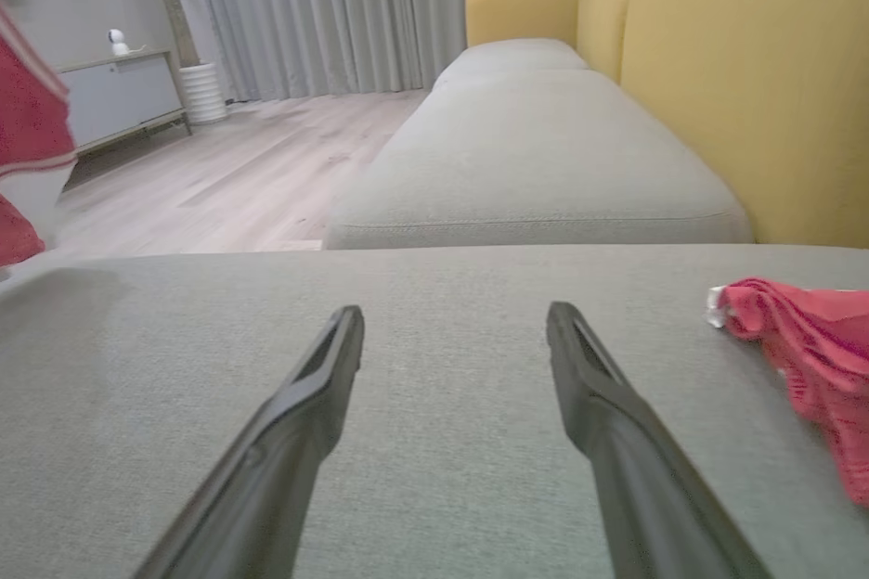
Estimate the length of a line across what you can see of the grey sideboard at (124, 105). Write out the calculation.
Physical span: about 35.1 cm
Edge pixels: (113, 60), (131, 131)
Span in pixels = sqrt((131 - 113)^2 + (131 - 60)^2) = 73 px
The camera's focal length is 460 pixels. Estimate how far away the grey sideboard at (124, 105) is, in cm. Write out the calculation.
Depth = focal length * physical span / span in pixels = 460 * 35.1 / 73 = 221.2 cm
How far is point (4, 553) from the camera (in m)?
0.19
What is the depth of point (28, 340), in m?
0.34
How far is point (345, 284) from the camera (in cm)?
36.7
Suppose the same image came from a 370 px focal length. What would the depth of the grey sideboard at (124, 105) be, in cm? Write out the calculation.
Depth = focal length * physical span / span in pixels = 370 * 35.1 / 73 = 177.9 cm
